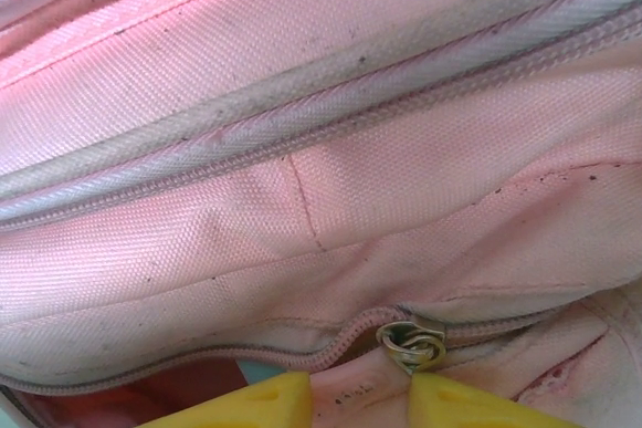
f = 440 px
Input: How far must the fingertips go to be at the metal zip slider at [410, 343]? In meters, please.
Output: Estimated at 0.017 meters.
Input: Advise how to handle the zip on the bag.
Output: Grip the slider and pull gently along the teeth.
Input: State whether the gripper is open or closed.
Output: The gripper is open.
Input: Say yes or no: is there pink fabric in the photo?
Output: Yes, there is.
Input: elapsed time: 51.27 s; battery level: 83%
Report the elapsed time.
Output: The elapsed time is 51.27 s.
